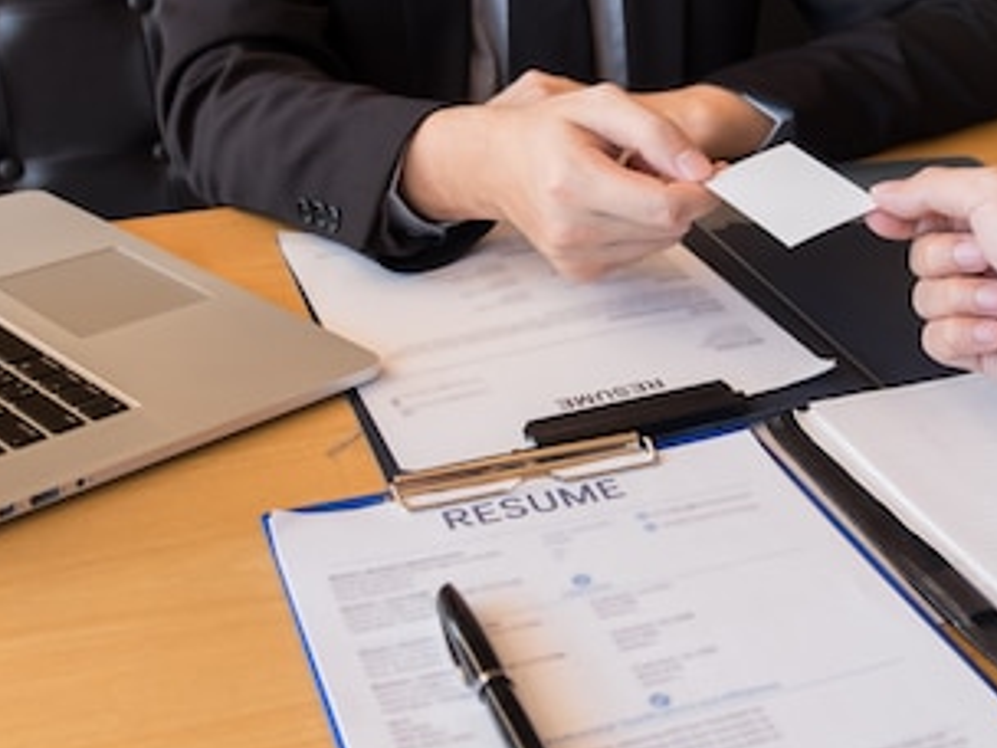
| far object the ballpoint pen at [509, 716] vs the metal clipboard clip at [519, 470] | metal clipboard clip |
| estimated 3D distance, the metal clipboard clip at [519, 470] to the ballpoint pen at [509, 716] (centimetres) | 16.9 |
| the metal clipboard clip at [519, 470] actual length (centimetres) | 11.3 |
